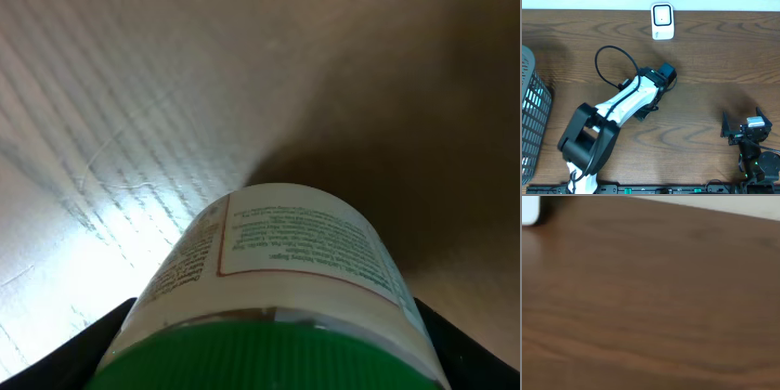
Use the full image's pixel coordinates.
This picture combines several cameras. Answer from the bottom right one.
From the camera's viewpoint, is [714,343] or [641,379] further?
[714,343]

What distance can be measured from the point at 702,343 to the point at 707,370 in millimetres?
32

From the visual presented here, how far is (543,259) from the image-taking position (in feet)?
1.439

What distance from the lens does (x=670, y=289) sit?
0.415 metres

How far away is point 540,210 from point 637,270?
0.152 metres

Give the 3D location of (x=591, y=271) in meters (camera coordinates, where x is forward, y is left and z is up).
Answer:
(0.427, 0.061, 0.023)

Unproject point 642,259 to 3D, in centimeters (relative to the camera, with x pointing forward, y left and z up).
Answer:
(45.8, 0.9, 3.8)

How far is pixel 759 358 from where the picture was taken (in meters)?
0.343

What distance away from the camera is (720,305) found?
15.76 inches

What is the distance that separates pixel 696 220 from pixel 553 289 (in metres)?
0.245

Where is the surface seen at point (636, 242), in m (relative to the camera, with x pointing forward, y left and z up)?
(0.489, 0.017, 0.062)

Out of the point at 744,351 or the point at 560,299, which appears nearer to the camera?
the point at 744,351

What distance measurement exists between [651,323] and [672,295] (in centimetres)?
5.1

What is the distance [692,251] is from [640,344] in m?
0.181

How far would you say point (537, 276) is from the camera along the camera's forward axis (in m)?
0.411

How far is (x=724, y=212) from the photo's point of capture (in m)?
0.592

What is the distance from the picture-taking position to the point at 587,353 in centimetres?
33.0

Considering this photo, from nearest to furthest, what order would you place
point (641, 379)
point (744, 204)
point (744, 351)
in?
point (641, 379) → point (744, 351) → point (744, 204)

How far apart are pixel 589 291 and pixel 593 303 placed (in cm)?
1.9

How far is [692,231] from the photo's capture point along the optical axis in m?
0.530

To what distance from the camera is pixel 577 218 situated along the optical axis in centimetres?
52.4

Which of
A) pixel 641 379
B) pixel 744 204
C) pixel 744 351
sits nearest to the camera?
pixel 641 379
